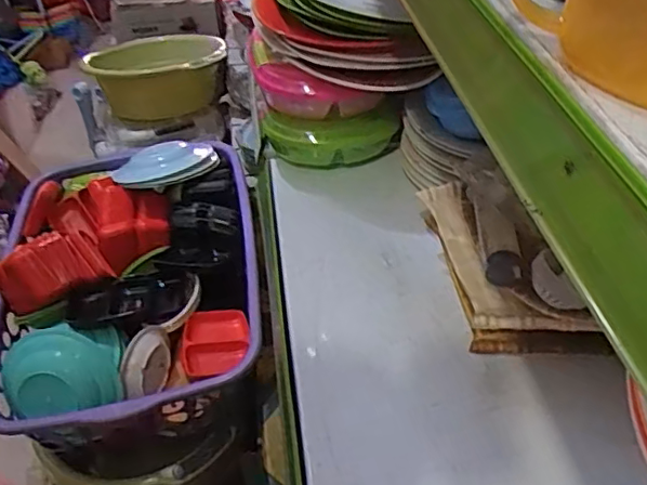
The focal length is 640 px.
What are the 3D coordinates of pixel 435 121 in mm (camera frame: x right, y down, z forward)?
(121, -130, 690)

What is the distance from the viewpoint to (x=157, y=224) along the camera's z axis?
2.796ft

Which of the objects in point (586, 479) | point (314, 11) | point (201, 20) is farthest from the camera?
point (201, 20)

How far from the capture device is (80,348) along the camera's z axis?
2.297ft

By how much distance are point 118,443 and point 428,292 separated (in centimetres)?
41.1

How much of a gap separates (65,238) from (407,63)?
449 millimetres

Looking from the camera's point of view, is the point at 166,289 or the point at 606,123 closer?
the point at 606,123

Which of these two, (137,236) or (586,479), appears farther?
(137,236)

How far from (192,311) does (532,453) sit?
0.437 meters

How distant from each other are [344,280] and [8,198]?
5.625 ft

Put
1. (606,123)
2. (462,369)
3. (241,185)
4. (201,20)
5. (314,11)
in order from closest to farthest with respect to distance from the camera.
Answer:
(606,123)
(462,369)
(314,11)
(241,185)
(201,20)

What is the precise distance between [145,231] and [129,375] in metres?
0.212

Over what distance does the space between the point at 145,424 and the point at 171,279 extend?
0.580ft

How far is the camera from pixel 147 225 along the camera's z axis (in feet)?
2.798

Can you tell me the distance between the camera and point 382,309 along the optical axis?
0.625 meters

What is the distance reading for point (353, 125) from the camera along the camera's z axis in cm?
75.2

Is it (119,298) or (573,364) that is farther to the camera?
(119,298)

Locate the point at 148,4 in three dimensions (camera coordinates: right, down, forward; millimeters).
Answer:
(-359, -488, 1313)

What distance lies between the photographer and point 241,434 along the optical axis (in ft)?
2.587

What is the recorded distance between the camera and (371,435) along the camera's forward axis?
532mm

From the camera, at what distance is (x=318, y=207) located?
763mm

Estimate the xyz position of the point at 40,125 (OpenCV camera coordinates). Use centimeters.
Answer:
(-119.0, -49.4, 268.5)

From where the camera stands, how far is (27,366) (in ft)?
2.246
